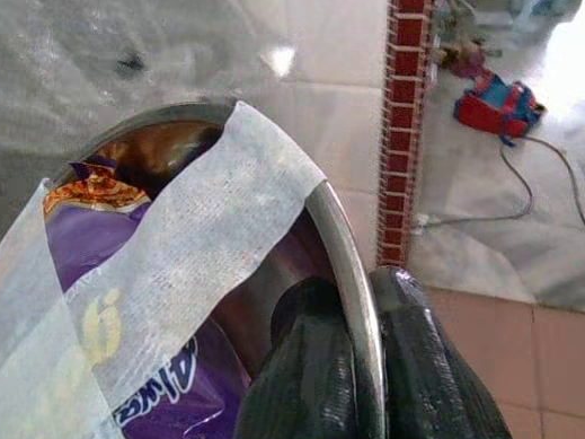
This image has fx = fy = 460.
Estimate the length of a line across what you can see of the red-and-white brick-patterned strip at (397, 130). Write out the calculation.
Actual span ≈ 7.2 cm
Opposite edges: (382, 129), (420, 132)
Apparent span = √((420 - 382)² + (132 - 129)²) = 38 px
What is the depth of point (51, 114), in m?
0.336
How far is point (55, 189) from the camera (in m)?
0.140
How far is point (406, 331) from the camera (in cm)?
7.1
